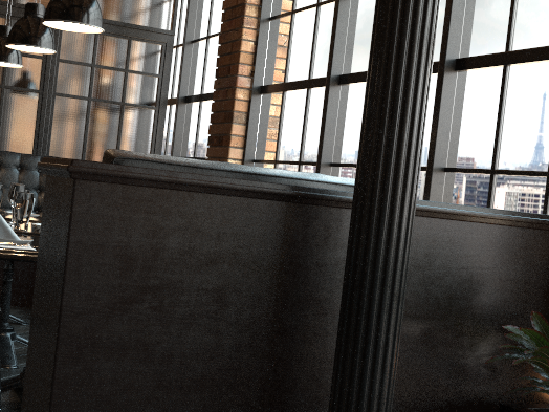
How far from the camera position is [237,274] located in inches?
119

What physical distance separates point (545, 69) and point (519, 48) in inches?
8.9

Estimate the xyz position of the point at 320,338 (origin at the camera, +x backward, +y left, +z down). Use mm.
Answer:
(-3162, -154, 449)

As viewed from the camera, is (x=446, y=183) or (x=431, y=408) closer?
(x=431, y=408)

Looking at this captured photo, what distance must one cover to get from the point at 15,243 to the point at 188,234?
1.35 metres

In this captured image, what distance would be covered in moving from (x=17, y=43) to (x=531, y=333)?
336 cm

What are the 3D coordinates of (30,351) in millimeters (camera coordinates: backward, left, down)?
(-3117, 825, 493)

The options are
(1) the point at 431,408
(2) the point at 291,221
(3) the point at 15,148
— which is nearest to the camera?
(2) the point at 291,221

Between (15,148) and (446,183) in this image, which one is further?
(15,148)

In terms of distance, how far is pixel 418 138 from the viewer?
2.91 metres

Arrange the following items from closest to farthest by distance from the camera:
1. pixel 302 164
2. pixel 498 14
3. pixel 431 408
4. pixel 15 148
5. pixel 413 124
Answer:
pixel 413 124 → pixel 431 408 → pixel 498 14 → pixel 302 164 → pixel 15 148

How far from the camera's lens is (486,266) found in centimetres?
344

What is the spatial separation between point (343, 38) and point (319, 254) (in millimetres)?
3020

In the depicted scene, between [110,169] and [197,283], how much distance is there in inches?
18.3

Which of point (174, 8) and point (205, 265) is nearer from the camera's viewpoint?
point (205, 265)

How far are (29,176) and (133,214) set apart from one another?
5108 millimetres

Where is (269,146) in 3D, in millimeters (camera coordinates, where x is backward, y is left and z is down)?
(-6795, 36, -436)

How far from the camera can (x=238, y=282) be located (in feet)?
9.91

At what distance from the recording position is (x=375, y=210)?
9.45 ft

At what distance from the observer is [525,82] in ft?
14.1

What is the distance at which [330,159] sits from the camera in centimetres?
590

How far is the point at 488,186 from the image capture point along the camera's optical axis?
4474 millimetres

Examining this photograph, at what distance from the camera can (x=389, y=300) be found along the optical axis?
2.90 meters
